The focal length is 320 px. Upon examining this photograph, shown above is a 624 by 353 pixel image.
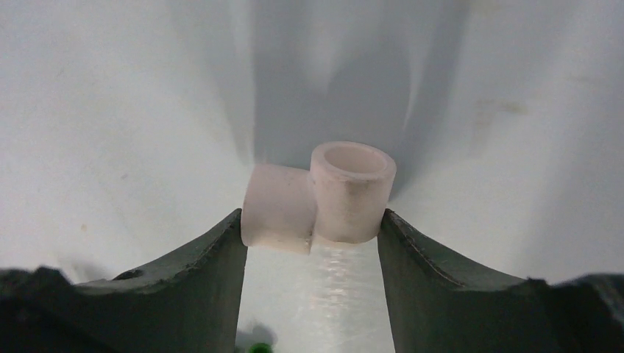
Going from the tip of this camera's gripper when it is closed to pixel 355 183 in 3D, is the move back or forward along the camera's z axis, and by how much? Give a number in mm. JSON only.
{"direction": "back", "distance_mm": 36}

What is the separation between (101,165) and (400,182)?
16.5 cm

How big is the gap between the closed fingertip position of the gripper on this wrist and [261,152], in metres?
0.039

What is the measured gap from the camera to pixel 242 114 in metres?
0.145

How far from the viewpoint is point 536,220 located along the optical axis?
0.467 feet

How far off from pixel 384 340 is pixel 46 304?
206 mm

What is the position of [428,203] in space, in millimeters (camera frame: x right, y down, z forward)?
(54, 12, 150)

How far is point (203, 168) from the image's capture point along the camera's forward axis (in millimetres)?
166

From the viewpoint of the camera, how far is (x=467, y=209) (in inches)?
5.79

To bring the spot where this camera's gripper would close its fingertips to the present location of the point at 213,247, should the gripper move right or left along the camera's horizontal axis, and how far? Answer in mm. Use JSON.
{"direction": "left", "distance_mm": 30}

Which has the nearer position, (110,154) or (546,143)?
(546,143)

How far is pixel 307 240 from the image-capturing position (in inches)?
4.94

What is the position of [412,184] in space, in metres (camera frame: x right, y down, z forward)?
(0.045, 0.004, 0.146)

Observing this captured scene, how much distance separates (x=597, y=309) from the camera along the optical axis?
0.036 meters

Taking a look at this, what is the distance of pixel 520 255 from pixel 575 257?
23 millimetres

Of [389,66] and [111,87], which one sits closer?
[389,66]

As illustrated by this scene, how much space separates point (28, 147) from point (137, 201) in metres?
0.070

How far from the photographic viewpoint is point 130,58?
0.466 ft

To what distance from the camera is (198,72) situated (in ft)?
0.456

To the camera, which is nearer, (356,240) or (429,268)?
(429,268)

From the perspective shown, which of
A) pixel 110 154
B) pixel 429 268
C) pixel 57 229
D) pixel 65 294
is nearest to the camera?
pixel 65 294

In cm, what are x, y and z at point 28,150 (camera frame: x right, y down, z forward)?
(-17.0, -1.6, 18.6)

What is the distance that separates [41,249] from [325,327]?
22.1cm

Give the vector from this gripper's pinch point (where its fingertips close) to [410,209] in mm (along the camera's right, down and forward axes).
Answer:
(47, -2, 4)

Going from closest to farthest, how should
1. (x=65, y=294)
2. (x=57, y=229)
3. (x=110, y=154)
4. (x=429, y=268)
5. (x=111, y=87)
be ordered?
(x=65, y=294) < (x=429, y=268) < (x=111, y=87) < (x=110, y=154) < (x=57, y=229)

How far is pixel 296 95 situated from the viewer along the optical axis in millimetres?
136

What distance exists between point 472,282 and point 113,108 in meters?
0.172
